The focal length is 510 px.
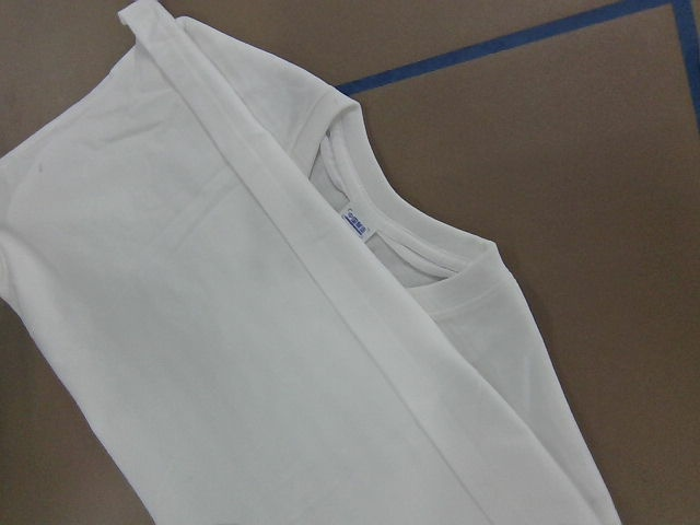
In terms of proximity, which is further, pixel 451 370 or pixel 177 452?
pixel 177 452

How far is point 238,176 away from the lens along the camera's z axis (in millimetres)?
385

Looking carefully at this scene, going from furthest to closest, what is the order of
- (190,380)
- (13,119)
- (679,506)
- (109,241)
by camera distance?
(13,119)
(109,241)
(190,380)
(679,506)

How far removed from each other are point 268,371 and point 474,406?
0.483ft

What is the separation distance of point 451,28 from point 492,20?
0.093 feet

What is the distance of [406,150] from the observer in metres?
0.360

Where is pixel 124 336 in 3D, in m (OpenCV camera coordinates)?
(-0.187, 0.062, 0.417)

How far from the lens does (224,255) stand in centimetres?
38.6

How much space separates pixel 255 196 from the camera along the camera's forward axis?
379 millimetres

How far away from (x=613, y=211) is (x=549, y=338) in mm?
89

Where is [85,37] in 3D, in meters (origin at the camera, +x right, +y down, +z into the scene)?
(-0.244, -0.205, 0.463)

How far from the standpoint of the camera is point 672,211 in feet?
1.007

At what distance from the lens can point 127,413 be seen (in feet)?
1.353

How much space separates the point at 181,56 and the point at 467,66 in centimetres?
23.1

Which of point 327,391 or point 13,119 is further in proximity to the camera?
point 13,119

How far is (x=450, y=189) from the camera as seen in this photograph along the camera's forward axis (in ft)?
1.148

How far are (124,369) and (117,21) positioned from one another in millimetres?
307

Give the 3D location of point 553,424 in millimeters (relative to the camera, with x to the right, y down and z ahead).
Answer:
(128, 104, 320)

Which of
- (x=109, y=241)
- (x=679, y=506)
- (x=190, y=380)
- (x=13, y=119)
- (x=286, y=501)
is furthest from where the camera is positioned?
(x=13, y=119)

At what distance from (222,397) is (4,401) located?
0.818ft

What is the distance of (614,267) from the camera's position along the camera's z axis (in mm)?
316

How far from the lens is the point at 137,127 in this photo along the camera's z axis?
0.426m

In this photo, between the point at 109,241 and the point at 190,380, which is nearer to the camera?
the point at 190,380
